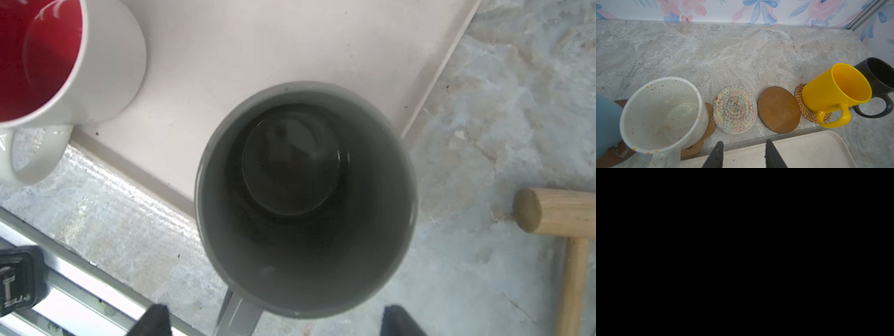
**Is the grey cup @ (305, 200) located on the left relative to the gripper in this image? Write 1 for yes and 0 for no.**
0

**the depth at the grey cup @ (305, 200)?**
about 0.238 metres

**Say whether the wooden mallet @ (578, 223) is less than 0.1 metres from the pincer tips. Write 1 for yes and 0 for no.**
0

